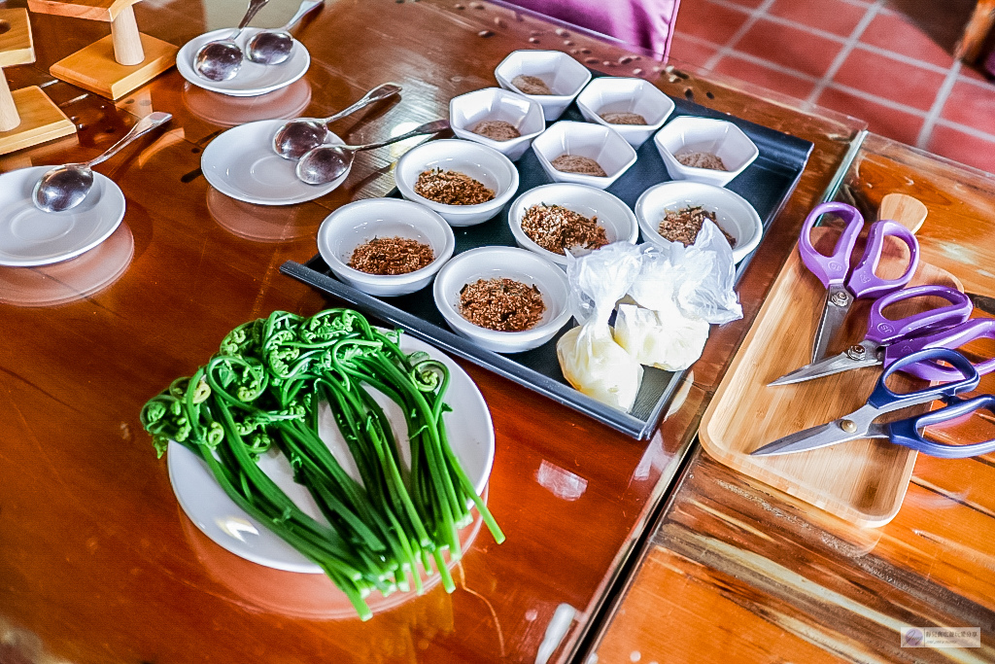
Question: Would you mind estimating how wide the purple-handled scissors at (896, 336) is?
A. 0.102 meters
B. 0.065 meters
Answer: B

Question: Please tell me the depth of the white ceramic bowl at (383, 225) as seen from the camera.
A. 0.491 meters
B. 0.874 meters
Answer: B

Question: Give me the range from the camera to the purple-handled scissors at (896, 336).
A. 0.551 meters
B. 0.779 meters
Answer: B

